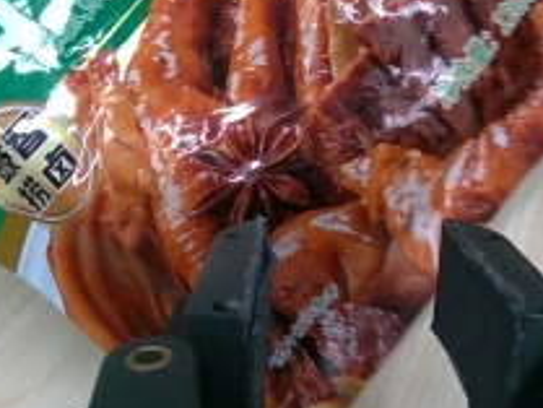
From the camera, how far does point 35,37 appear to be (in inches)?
5.10

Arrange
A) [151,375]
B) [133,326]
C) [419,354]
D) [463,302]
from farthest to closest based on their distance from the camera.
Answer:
1. [419,354]
2. [133,326]
3. [463,302]
4. [151,375]

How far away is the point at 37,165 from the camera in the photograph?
0.417ft

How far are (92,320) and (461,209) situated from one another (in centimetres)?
9.4

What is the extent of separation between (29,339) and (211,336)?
4.26 inches

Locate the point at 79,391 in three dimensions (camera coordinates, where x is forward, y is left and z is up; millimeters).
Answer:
(150, 51, -50)

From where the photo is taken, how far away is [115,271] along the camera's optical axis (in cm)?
12.7

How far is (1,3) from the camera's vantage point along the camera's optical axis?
0.425 feet

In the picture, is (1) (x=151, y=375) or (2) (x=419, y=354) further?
(2) (x=419, y=354)

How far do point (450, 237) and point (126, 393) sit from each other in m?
0.058

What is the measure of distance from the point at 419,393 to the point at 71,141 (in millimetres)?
102

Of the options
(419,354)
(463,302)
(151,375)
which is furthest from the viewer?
(419,354)

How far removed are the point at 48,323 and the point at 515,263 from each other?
0.129m

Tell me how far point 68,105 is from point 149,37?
2.4cm

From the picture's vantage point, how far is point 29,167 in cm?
12.7

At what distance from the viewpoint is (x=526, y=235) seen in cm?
15.4

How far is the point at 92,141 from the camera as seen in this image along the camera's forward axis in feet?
0.422

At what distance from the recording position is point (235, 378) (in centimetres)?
7.3

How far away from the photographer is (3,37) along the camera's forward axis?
0.129m

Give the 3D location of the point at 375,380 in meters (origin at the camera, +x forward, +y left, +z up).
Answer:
(0.140, -0.026, -0.045)

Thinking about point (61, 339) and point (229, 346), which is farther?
point (61, 339)

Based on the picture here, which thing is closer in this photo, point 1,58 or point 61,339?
point 1,58

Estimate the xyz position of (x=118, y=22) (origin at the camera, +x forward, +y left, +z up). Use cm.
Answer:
(13.2, 3.4, 4.1)
